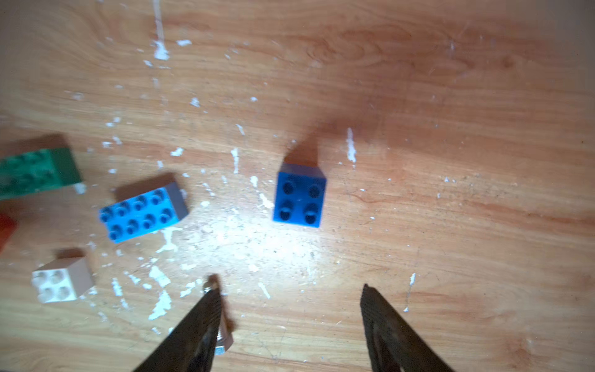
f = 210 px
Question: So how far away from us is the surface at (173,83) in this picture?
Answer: About 6.9 in from the camera.

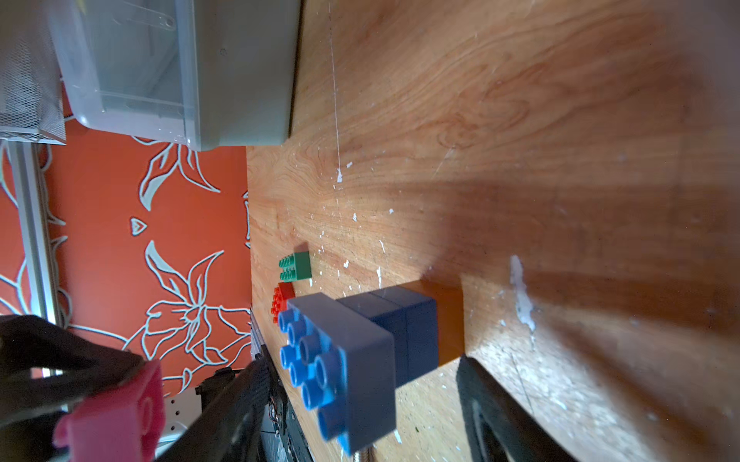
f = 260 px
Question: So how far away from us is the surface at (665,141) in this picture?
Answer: About 2.9 in from the camera.

